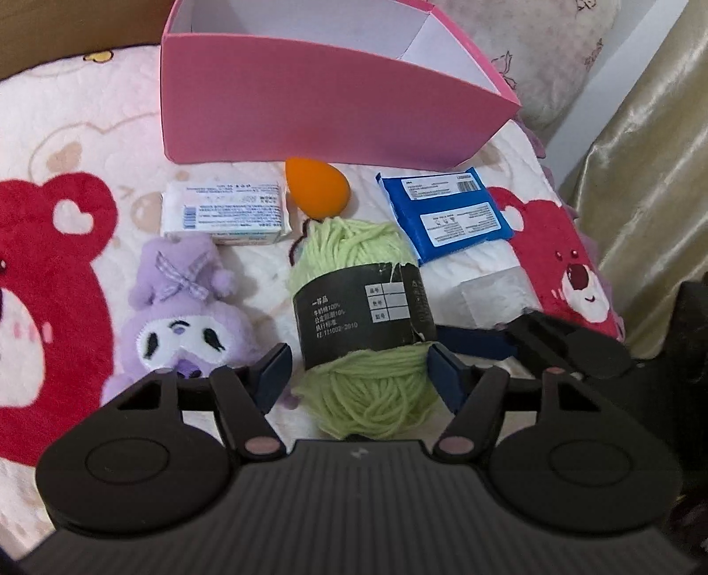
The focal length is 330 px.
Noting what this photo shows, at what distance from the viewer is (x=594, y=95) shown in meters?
0.63

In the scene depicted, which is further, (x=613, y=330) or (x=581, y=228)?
(x=581, y=228)

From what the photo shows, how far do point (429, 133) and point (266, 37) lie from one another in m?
0.16

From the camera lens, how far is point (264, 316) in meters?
0.20

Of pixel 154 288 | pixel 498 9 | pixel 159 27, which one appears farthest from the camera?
pixel 498 9

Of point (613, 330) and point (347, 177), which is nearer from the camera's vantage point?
point (347, 177)

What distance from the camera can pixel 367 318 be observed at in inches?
5.72

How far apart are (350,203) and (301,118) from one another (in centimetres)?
7.8

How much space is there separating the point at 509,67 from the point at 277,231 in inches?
17.71

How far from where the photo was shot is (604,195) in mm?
554

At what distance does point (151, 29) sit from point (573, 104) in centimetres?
97.8

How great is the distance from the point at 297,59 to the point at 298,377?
0.607ft

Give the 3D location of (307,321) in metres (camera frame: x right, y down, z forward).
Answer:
(-0.024, 0.023, 0.154)

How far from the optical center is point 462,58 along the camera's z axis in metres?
0.29

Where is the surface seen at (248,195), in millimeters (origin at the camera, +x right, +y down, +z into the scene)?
(-71, -51, 205)

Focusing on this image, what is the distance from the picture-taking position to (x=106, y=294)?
158 mm

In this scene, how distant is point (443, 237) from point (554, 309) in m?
0.15

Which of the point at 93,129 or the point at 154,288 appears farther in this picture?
the point at 93,129

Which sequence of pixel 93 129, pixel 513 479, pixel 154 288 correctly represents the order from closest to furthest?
pixel 513 479 < pixel 154 288 < pixel 93 129

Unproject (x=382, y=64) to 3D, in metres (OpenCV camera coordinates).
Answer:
(0.016, -0.131, 0.178)

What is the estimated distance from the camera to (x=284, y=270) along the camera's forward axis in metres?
0.21

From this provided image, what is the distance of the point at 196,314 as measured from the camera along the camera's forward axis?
14.8 centimetres

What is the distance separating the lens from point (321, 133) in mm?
228
